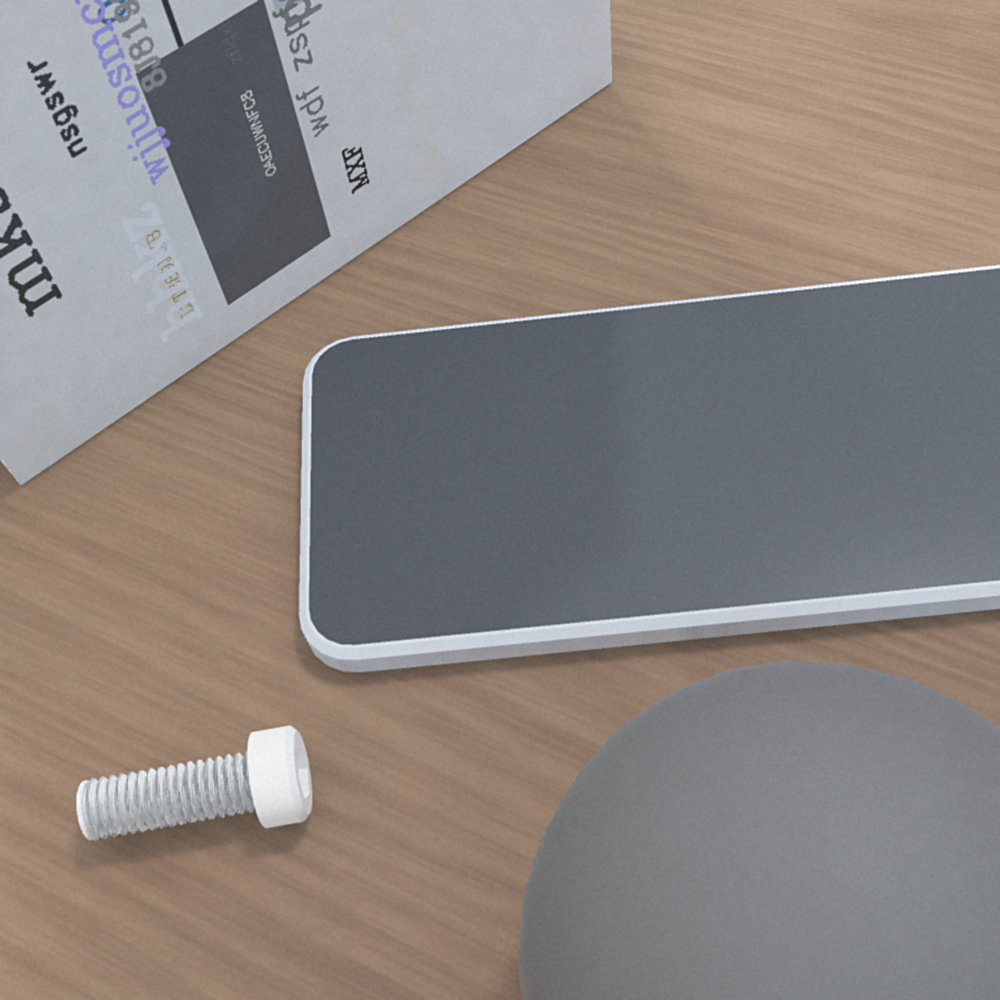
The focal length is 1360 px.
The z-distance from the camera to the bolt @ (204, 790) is 21.8 centimetres.
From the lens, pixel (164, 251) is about 25.3 centimetres away.
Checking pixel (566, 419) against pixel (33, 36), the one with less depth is pixel (33, 36).
